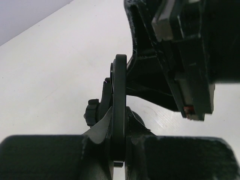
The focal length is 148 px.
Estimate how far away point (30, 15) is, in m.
0.459
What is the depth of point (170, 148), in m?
0.032
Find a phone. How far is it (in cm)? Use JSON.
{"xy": [120, 86], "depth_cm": 9.5}
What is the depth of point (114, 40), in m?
0.441
